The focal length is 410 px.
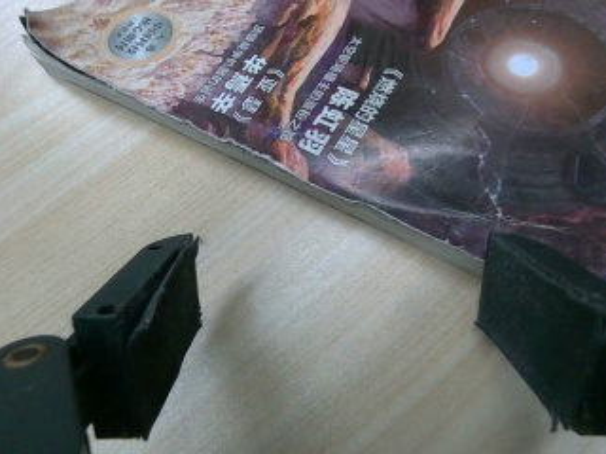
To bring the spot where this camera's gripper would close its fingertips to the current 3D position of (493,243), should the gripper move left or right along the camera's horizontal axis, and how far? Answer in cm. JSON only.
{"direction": "right", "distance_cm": 2.8}

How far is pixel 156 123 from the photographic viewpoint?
0.142 meters

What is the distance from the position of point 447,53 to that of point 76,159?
128 mm

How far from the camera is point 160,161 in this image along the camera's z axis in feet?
0.446

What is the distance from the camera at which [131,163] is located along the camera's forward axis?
0.137 meters

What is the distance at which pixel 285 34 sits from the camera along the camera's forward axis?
0.142 m

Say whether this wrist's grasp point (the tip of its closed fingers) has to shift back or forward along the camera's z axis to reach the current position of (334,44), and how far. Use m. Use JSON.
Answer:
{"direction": "forward", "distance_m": 0.024}

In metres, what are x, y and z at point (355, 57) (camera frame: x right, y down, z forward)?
(0.017, -0.055, 0.134)

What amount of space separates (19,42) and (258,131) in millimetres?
118

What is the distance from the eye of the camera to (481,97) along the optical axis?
12.2cm

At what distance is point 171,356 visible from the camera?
79mm

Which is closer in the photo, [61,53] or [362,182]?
[362,182]

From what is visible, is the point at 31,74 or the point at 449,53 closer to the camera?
the point at 449,53

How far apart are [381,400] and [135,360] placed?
0.062 m

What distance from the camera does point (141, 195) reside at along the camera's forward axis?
132 millimetres

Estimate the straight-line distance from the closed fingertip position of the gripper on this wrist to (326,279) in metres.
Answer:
0.008

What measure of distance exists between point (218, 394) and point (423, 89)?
10.5 centimetres

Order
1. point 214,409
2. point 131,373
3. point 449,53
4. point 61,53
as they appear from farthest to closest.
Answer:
1. point 61,53
2. point 449,53
3. point 214,409
4. point 131,373

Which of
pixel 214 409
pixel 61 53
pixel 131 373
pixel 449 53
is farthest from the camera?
pixel 61 53

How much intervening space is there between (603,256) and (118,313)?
4.28 inches

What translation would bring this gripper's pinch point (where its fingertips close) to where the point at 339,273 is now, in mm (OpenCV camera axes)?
(-1, 5, 0)

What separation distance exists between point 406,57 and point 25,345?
0.125 meters

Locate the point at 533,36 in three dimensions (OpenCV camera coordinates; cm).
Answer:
(7.3, -6.0, 12.8)

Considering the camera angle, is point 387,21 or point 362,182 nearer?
point 362,182

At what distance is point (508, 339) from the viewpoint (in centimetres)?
8.4

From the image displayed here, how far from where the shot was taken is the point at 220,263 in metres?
0.119

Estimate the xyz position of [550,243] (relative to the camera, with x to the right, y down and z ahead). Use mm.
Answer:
(63, 4, 103)
